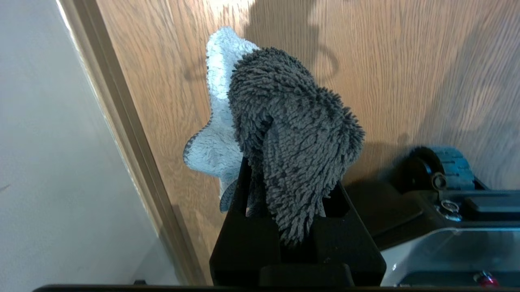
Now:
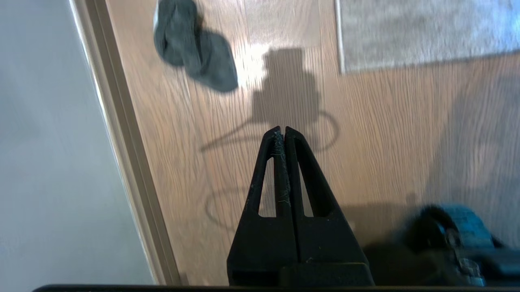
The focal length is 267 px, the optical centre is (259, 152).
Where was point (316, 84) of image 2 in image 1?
[317, 11]
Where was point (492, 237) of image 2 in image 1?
[474, 179]
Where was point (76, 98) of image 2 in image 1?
[34, 18]
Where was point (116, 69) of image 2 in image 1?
out of view
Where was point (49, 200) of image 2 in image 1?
[23, 139]
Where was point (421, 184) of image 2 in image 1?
[415, 125]
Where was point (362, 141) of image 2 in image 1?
[362, 79]
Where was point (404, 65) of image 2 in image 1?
out of view
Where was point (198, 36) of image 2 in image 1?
out of view
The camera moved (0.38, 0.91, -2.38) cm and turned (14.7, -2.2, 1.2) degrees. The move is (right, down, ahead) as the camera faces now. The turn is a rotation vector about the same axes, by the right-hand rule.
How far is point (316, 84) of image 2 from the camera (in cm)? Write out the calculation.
Match in image 1: (317, 11)
Lens distortion: small
Without the rotation = (317, 11) rotated by (-14.7, 2.2, -1.2) degrees = (320, 88)
Shift in x = 320 − 316 = 4 px, too small to triangulate
Depth ≈ 49.4 cm
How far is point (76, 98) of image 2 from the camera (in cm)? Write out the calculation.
Match in image 1: (34, 18)
Lens distortion: small
Without the rotation = (34, 18) rotated by (-14.7, 2.2, -1.2) degrees = (67, 102)
Shift in x = 67 − 76 = -9 px, too small to triangulate
Depth ≈ 39.2 cm
